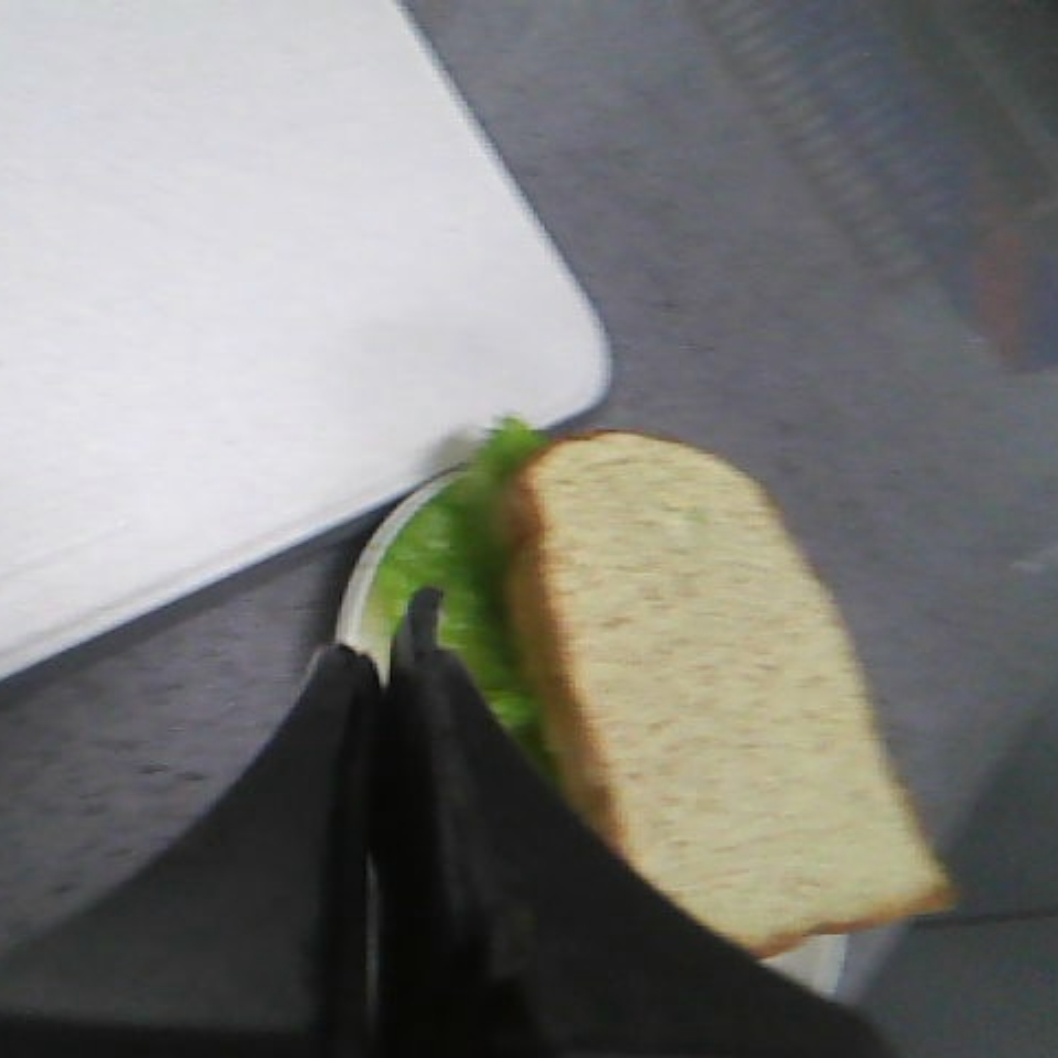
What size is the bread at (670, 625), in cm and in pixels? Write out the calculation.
Physical span ≈ 14.3 cm
Opposite edges: (592, 435), (799, 941)
Span in the image = √((799 - 592)² + (941 - 435)²) = 547 px
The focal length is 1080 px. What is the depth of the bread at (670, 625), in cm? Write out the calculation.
Distance = focal length × physical span / span in the image = 1080 × 14.3 / 547 = 28.2 cm
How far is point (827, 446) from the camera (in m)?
0.507
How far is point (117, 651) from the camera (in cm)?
27.2
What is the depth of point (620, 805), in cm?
26.2
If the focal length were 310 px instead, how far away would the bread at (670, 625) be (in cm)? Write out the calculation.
Distance = focal length × physical span / span in the image = 310 × 14.3 / 547 = 8.1 cm
